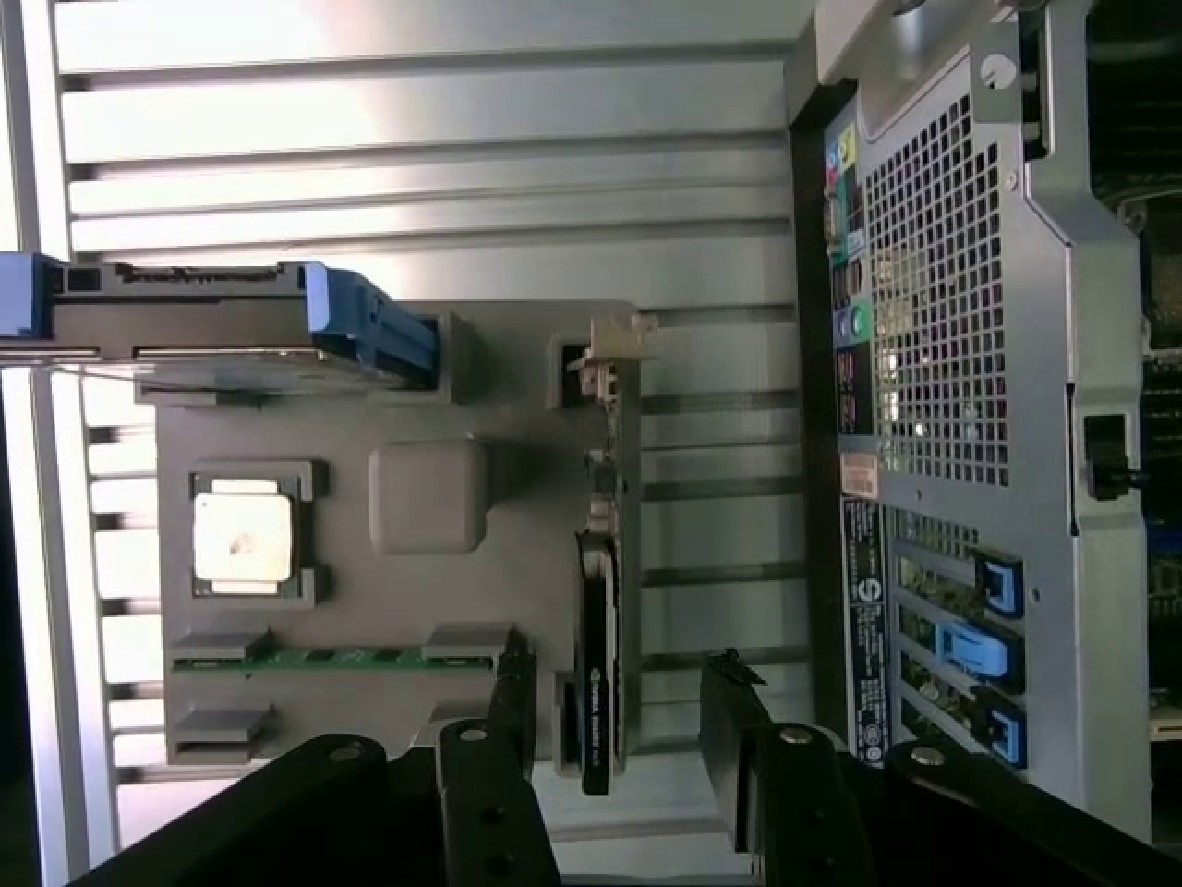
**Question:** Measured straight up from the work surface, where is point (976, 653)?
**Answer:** around 135 millimeters

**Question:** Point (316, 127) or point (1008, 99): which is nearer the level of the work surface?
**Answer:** point (316, 127)

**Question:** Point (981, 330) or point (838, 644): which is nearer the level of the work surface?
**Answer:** point (838, 644)

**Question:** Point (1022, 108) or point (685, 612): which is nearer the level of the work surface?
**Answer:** point (685, 612)

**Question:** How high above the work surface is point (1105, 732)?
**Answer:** around 169 millimeters

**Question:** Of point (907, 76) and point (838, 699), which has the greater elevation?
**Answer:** point (907, 76)

